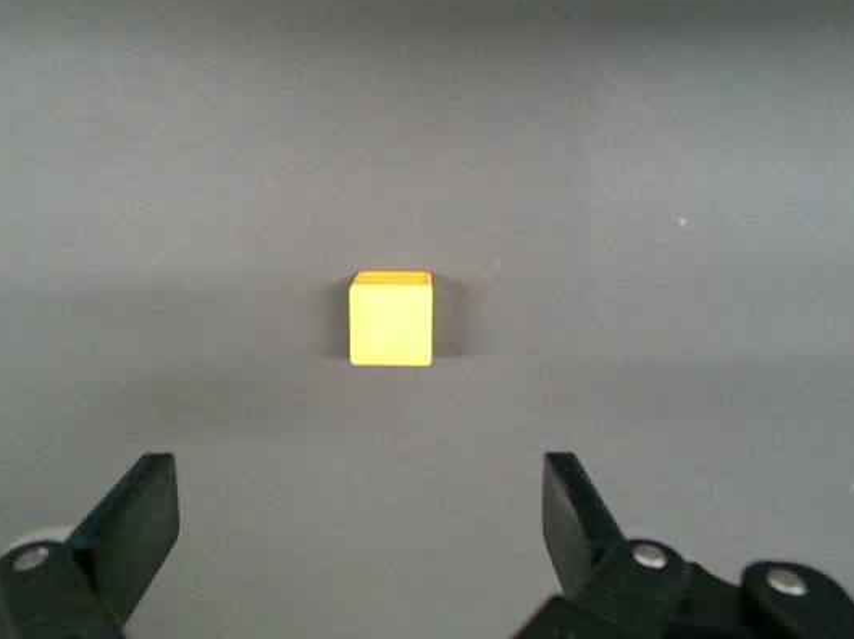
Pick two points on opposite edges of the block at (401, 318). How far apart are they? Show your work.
Real size ~ 5.0 cm
Edge pixels: (349, 318), (431, 318)
Size in pixels = 431 - 349 = 82 px
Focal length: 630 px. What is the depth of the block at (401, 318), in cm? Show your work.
Distance from the camera = focal length * real size / size in pixels = 630 * 5.0 / 82 = 38.4 cm
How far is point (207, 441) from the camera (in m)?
0.448
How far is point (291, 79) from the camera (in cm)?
40.7
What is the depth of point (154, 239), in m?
0.426
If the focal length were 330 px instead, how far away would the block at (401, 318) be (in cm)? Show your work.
Distance from the camera = focal length * real size / size in pixels = 330 * 5.0 / 82 = 20.1 cm
